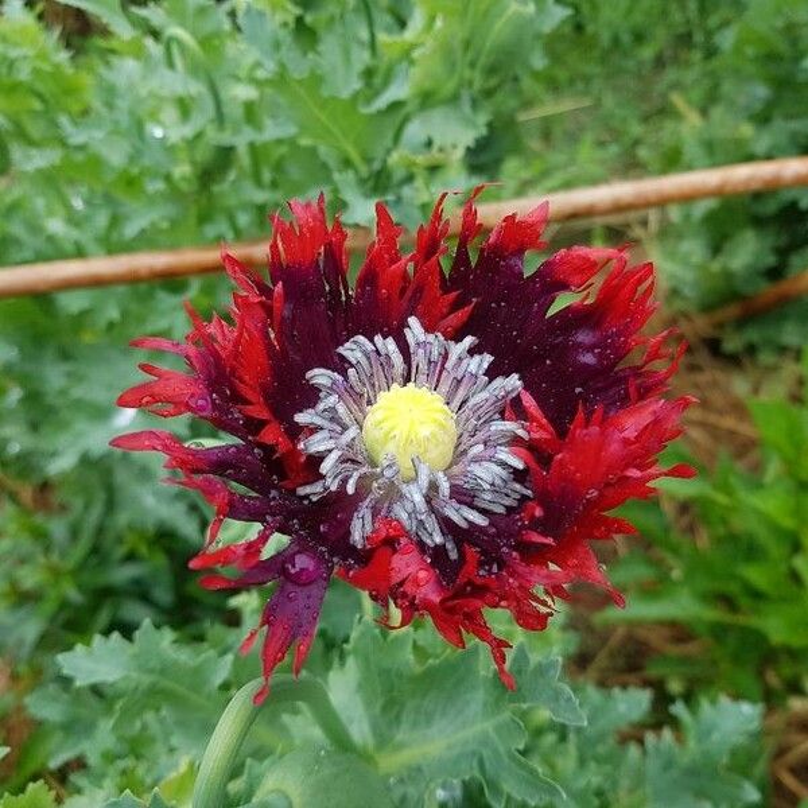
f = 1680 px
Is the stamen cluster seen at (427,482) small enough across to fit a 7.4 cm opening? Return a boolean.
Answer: True
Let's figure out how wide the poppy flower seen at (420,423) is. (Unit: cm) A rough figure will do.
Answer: 9 cm.
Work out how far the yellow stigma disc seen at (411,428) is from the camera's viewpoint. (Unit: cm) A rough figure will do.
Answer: 28 cm.
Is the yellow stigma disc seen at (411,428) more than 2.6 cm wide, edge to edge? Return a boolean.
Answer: False
